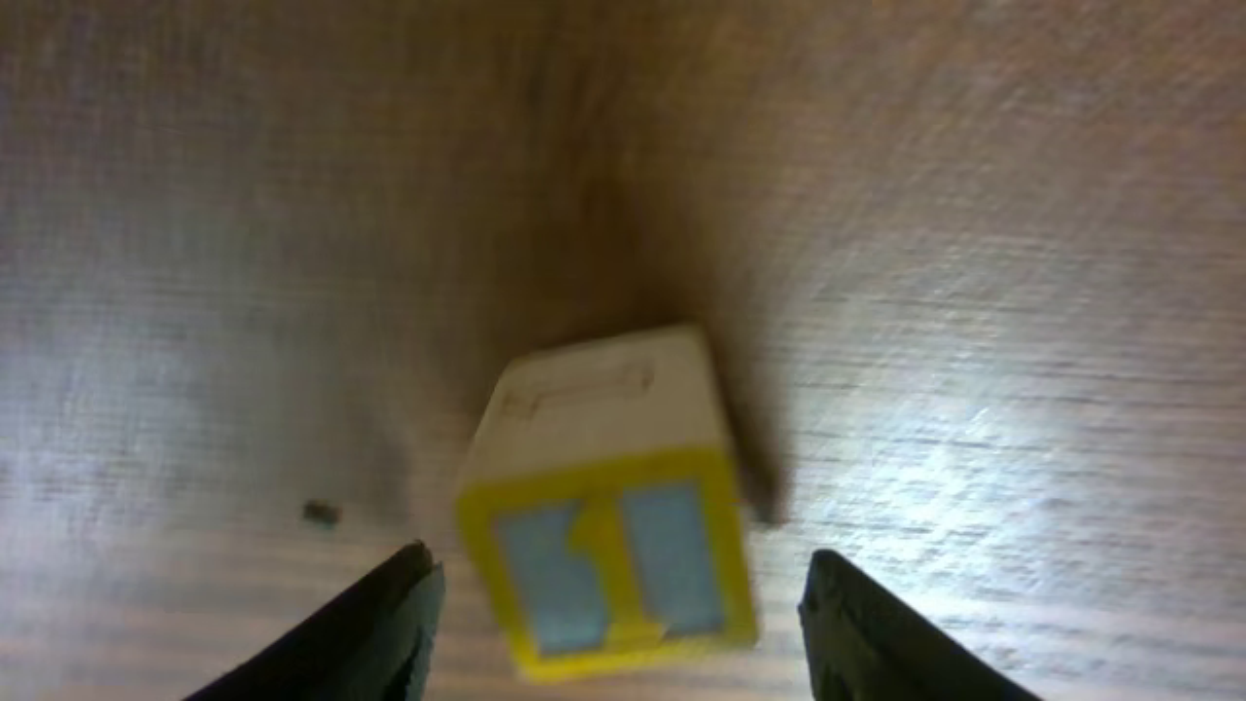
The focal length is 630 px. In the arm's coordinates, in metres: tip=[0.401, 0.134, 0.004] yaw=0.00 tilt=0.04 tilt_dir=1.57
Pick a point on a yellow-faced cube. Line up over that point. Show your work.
Yellow-faced cube: at (598, 497)
Spot straight below the gripper: (616, 580)
Offset right in the picture ≈ -0.002 m
Offset up in the picture ≈ 0.027 m
Picture right, in the arm's axes = (cos(yaw), sin(yaw)) = (cos(0.00), sin(0.00)) = (1.000, 0.000)
Picture up, in the arm's axes = (-sin(yaw), cos(yaw)) = (0.000, 1.000)
Move = offset right × picture right + offset up × picture up = -0.002 × (1.000, 0.000) + 0.027 × (0.000, 1.000) = (-0.002, 0.027) m
Target = tip + move = (0.401, 0.134) + (-0.002, 0.027) = (0.399, 0.161) m
Length of the move = √((-0.002)² + 0.027²) = 0.027 m
Lined up already (within 0.02 m)? 0.027 ≥ 0.02, so no
